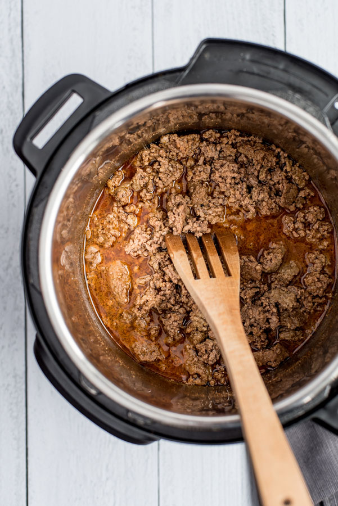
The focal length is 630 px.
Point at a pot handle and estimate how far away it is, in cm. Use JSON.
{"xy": [46, 115], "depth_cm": 48.3}
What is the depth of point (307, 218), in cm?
55.4
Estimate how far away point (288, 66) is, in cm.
48.0
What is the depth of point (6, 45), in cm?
59.1
